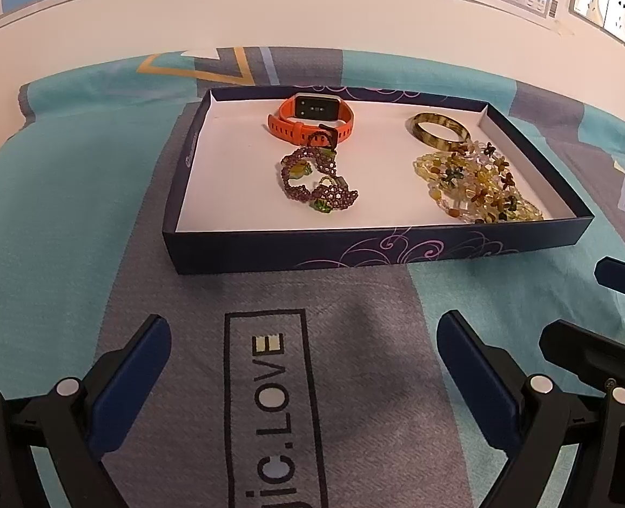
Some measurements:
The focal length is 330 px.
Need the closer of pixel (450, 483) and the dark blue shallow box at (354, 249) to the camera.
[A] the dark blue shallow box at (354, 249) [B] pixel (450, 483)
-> [B] pixel (450, 483)
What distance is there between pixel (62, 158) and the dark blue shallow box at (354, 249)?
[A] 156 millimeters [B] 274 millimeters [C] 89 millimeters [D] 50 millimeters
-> [B] 274 millimeters
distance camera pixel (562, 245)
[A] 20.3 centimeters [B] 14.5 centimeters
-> [A] 20.3 centimeters
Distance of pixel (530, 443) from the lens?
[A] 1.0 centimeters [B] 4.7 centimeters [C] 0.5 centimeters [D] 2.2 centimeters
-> [B] 4.7 centimeters
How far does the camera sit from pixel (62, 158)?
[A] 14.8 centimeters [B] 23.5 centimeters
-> [B] 23.5 centimeters
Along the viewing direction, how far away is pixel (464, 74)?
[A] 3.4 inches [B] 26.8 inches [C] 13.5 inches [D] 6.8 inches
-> [C] 13.5 inches
